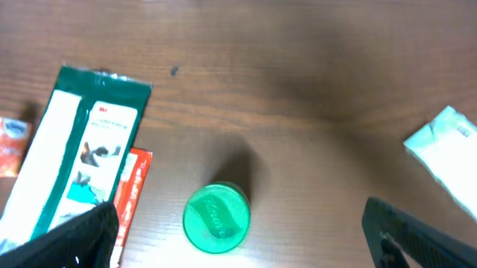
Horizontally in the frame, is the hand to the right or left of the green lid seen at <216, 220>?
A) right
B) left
A

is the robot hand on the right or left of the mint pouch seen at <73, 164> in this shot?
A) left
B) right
B

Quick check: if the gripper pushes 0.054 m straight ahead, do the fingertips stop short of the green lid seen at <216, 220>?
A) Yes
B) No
A

